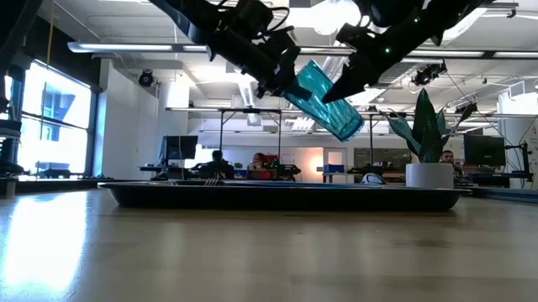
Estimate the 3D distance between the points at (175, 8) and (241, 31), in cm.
12.8
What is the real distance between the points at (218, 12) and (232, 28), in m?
0.037
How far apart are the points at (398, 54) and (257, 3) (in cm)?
27.9
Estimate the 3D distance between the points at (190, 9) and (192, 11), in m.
0.005
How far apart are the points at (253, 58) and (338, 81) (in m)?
0.167
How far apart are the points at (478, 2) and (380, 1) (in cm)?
15.0
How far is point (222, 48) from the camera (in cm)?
51.6
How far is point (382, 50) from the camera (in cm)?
46.2
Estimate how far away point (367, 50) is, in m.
0.474
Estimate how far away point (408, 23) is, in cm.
44.7
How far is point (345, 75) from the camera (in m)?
0.458
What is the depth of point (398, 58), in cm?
46.4
